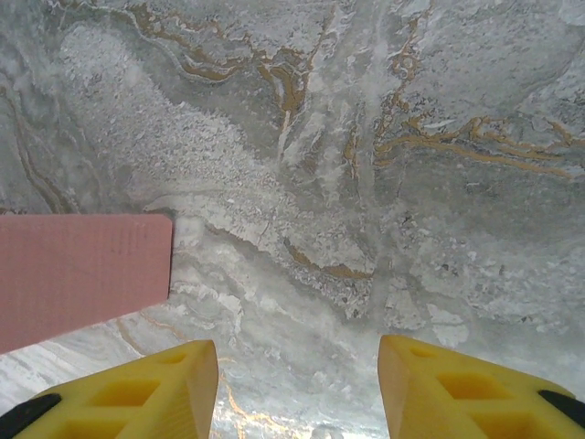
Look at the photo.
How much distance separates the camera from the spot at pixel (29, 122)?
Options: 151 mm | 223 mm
223 mm

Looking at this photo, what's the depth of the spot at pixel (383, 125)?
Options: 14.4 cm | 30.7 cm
14.4 cm

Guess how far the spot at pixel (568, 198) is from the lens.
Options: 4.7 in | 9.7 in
4.7 in

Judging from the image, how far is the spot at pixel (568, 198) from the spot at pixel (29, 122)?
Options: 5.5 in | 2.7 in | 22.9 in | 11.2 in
11.2 in

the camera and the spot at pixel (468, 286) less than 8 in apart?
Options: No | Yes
Yes

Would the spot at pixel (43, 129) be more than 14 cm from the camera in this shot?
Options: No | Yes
Yes

